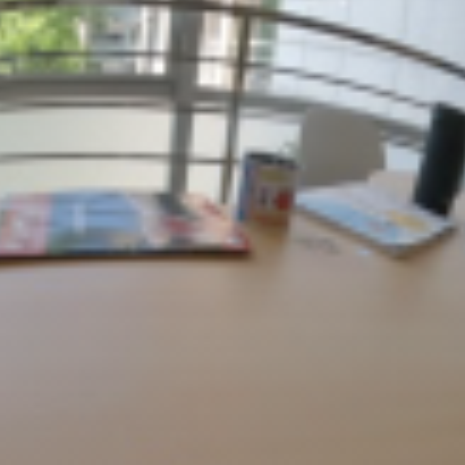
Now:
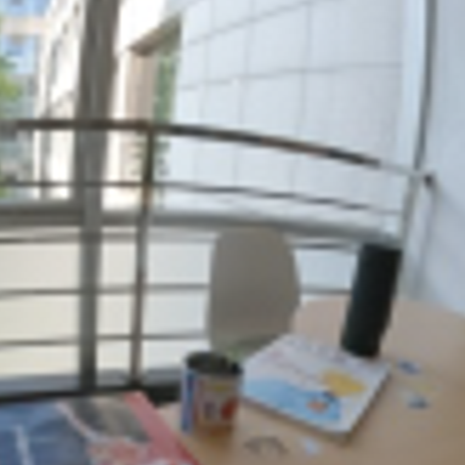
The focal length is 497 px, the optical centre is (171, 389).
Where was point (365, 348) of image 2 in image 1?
[437, 205]
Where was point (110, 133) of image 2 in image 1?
[204, 13]
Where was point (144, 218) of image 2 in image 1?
[237, 96]
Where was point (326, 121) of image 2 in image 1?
[426, 36]
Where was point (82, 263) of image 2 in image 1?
[173, 133]
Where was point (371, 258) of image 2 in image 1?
[444, 118]
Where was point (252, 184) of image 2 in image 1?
[347, 77]
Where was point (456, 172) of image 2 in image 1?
out of view
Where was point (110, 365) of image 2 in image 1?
hidden
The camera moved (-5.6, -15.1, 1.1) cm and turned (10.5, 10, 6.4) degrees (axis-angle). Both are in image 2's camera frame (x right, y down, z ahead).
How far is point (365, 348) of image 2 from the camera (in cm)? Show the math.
Match in image 1: (437, 205)
Lens distortion: too large to triangulate
Depth ≈ 86.7 cm
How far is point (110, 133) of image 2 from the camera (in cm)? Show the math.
Match in image 1: (204, 13)
Lens distortion: too large to triangulate
Depth ≈ 163.1 cm
